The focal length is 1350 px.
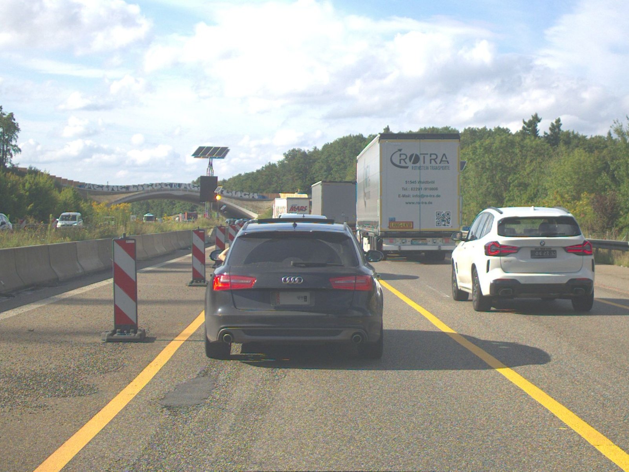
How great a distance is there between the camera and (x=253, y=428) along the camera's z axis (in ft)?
31.8

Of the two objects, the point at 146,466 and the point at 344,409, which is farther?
the point at 344,409

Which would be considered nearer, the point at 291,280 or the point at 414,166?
the point at 291,280

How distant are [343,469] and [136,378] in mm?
4673

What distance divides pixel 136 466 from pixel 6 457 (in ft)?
3.06

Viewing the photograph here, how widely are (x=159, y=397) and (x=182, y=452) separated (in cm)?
260

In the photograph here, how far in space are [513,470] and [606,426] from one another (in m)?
1.96

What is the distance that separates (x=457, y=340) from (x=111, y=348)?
4.35 metres

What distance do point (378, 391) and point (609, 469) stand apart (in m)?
3.68

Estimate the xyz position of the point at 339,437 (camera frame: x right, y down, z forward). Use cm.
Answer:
(17, 139, 935)

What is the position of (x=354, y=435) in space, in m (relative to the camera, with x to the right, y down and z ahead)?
(0.28, 1.38, 9.41)

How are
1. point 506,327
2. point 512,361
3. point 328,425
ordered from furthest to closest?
point 506,327 → point 512,361 → point 328,425

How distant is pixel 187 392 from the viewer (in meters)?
11.7

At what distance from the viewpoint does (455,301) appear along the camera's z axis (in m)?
24.4

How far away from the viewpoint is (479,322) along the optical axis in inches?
762

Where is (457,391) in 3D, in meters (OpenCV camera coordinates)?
(1.24, 1.33, 11.63)

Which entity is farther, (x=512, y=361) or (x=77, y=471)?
(x=512, y=361)

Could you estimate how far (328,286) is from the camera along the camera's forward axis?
13.1 m

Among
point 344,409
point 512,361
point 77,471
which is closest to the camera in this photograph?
point 77,471

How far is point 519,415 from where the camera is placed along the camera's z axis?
409 inches

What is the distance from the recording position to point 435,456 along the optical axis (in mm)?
8610

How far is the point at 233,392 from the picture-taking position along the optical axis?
11.7m

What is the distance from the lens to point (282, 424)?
981cm
